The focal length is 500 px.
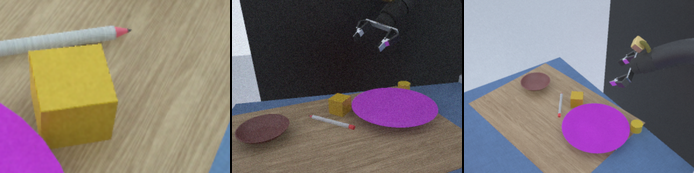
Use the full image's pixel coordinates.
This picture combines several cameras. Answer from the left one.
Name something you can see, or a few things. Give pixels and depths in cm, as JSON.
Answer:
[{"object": "marker", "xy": [27, 45], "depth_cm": 38.5}, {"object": "block", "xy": [72, 95], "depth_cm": 31.6}]

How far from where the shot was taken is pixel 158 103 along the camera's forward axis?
378 mm

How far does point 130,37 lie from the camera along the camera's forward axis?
1.357ft

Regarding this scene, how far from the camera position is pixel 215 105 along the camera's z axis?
38.2cm

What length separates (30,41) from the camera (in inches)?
15.19

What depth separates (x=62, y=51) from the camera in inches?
13.19

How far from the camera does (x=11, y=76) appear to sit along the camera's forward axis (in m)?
0.38
